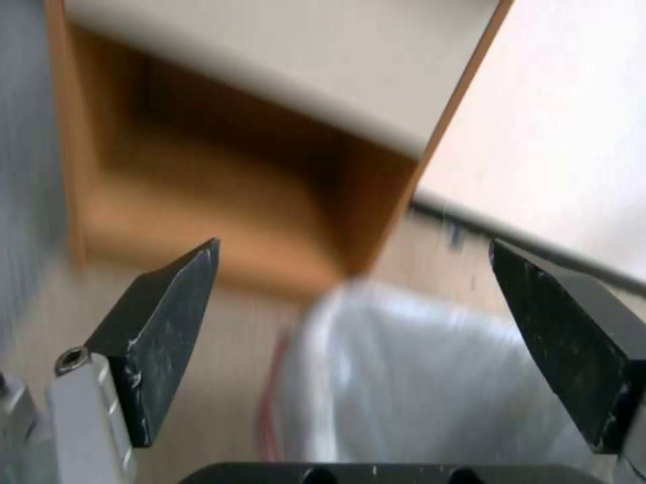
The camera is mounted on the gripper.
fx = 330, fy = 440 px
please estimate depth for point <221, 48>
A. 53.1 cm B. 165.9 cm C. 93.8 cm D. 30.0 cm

D

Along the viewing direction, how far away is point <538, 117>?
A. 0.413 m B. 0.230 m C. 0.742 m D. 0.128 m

C

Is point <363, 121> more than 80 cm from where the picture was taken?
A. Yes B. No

B

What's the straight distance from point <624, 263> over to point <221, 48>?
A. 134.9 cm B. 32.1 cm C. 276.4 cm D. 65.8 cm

A

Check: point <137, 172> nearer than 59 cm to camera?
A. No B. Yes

B

